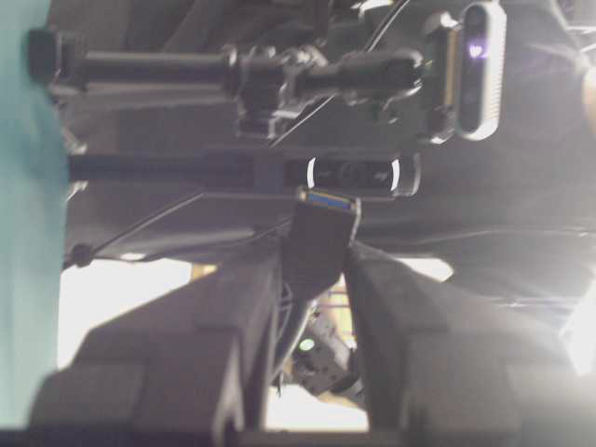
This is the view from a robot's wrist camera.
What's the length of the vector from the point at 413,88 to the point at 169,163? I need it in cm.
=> 18.2
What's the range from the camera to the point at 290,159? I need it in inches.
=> 15.8
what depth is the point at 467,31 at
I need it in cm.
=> 39.0
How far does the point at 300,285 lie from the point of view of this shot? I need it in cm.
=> 16.1
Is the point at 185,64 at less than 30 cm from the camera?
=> No
